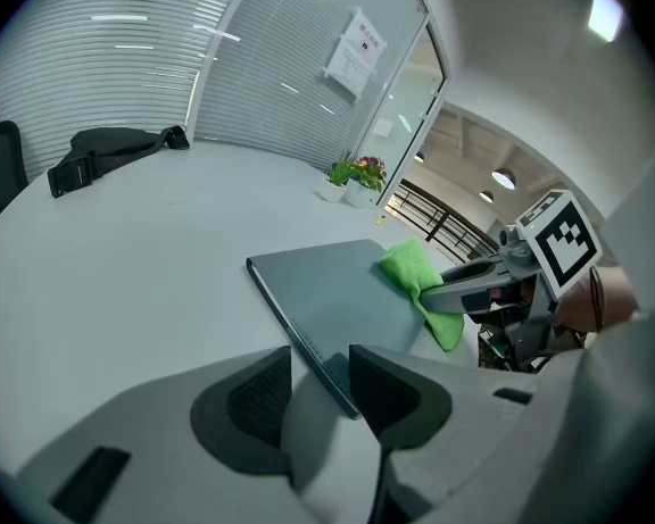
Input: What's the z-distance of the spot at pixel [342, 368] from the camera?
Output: 10.1 centimeters
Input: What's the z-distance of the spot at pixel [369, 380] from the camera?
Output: 7.6 centimeters
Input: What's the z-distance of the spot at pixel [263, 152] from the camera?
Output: 67.2 centimeters
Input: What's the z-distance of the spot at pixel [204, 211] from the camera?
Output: 18.2 centimeters
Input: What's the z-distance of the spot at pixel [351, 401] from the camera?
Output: 8.7 centimeters
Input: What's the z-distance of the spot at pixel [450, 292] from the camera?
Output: 15.6 centimeters
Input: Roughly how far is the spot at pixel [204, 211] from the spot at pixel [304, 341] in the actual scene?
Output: 19.8 centimeters
